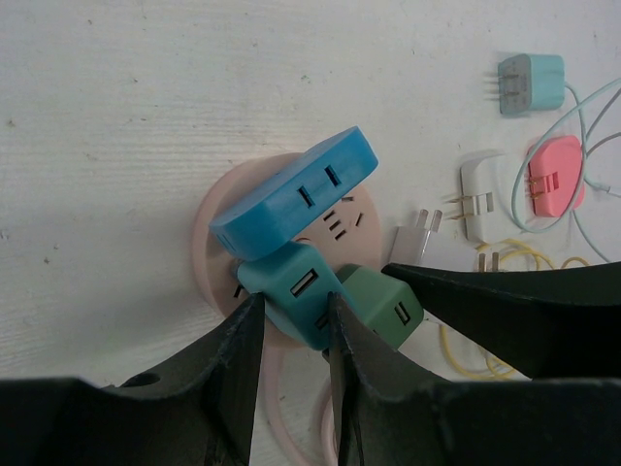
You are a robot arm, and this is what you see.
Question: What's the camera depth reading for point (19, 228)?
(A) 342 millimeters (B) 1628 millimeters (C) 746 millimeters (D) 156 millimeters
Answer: D

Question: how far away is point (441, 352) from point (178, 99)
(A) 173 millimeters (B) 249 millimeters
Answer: B

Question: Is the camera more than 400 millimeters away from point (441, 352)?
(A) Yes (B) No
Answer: B

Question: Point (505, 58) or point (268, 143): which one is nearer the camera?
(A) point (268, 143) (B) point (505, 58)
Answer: A

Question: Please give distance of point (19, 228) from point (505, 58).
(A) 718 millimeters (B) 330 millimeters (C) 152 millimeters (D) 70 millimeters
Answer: B

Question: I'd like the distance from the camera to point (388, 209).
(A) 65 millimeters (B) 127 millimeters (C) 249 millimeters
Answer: C

